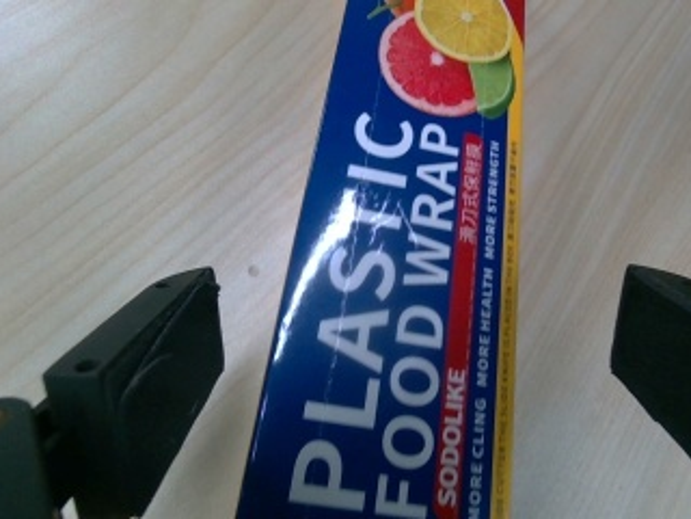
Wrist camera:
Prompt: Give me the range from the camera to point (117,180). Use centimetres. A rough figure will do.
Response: 16 centimetres

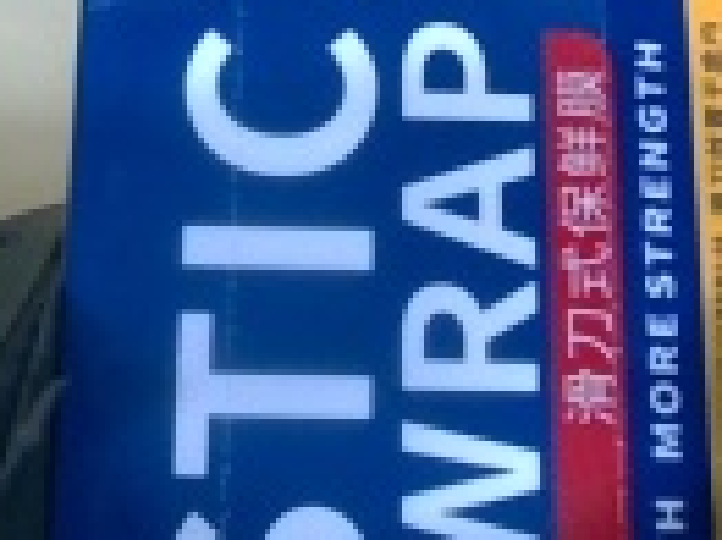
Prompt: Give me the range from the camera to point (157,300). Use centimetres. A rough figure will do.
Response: 9 centimetres

